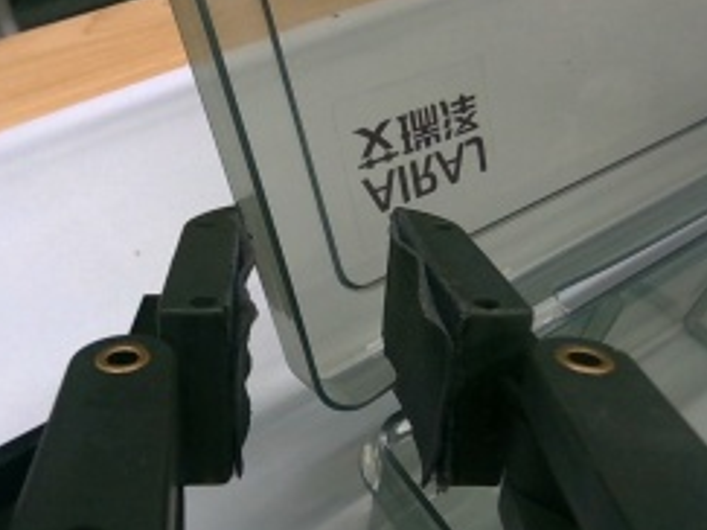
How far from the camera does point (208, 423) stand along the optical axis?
8.3 cm

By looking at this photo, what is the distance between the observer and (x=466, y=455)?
89 mm

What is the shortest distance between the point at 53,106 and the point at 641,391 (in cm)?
23.8

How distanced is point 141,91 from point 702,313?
183 millimetres

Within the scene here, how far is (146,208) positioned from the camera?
180 mm

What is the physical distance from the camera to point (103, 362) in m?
0.072

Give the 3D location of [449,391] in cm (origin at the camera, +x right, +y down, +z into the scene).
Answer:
(1.2, 1.7, 8.6)

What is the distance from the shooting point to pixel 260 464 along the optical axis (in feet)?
0.432

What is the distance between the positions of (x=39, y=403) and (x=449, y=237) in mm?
100

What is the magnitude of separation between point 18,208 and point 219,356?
129 mm

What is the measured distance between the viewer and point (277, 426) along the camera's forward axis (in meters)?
0.137

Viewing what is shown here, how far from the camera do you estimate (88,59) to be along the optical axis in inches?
10.43

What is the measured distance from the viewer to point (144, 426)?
0.063 metres

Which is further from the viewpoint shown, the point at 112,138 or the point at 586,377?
the point at 112,138

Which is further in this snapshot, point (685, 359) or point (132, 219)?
point (132, 219)

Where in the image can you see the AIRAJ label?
[423, 158]

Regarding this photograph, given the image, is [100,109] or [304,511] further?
[100,109]

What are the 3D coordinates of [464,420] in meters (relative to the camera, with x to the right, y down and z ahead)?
(0.015, 0.021, 0.087)
